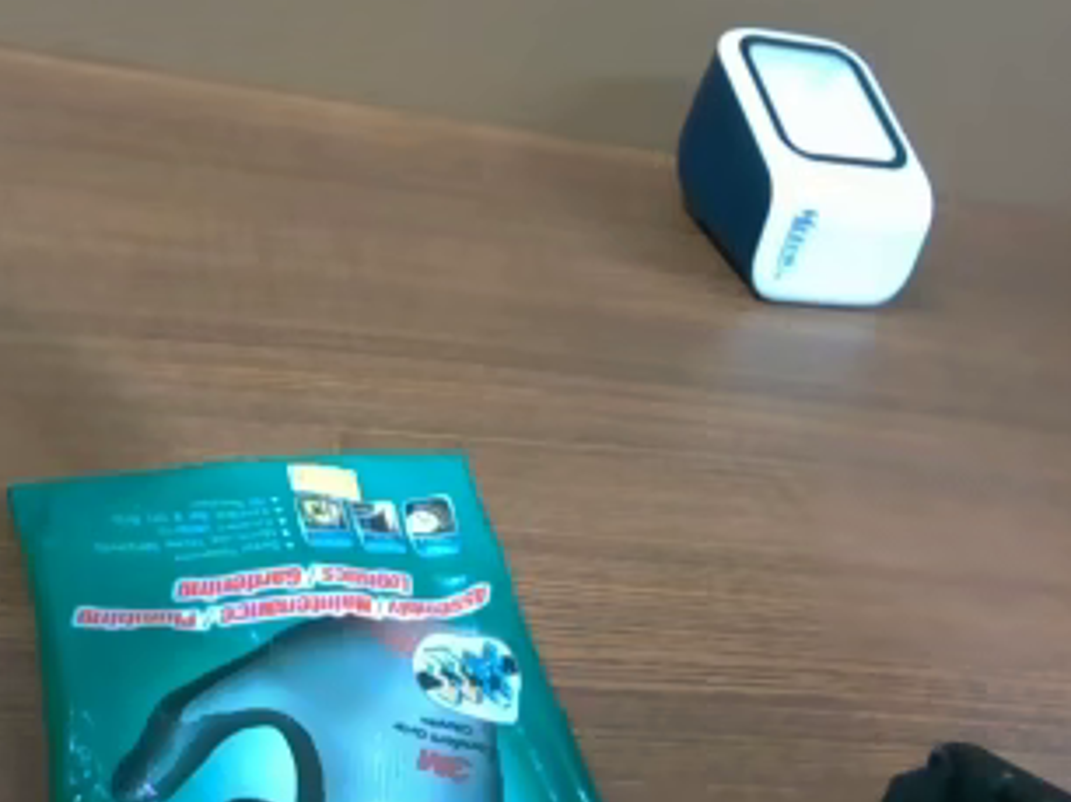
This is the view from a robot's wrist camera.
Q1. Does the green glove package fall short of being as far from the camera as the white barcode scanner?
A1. Yes

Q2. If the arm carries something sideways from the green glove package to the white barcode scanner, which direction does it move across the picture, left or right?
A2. Right

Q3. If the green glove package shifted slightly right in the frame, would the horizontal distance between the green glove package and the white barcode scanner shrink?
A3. Yes

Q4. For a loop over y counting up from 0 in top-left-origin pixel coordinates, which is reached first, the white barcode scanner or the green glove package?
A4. The white barcode scanner

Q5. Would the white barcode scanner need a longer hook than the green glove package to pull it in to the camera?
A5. Yes

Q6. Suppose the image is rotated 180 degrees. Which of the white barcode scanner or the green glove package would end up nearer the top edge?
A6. The green glove package

